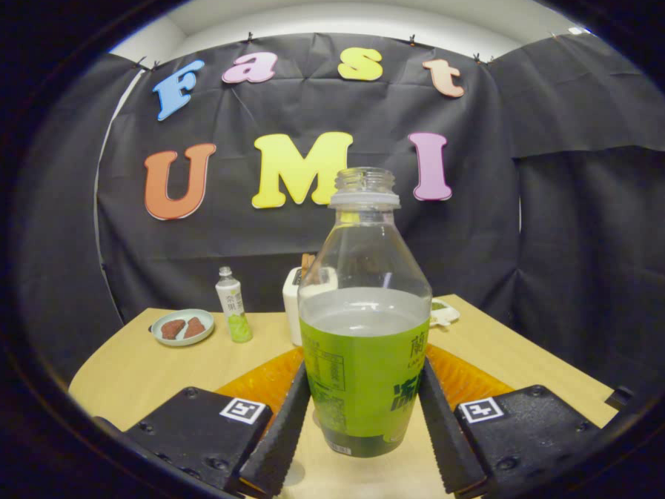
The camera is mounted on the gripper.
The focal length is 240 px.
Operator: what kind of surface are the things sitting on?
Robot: they're on a light wood-coloured table in front of black curtains.
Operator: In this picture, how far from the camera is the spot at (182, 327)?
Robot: 22.5 inches.
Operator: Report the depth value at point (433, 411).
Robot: 2.9 inches.
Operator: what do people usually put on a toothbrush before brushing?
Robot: toothpaste
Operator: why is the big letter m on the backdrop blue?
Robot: it's not blue, the big m is yellow.
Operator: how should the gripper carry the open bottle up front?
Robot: keep it upright and don't squeeze hard
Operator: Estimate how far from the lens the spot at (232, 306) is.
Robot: 20.9 inches.
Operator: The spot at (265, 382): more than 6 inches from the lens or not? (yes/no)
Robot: No.
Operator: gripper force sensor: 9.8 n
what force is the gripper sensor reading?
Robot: 9.8 n
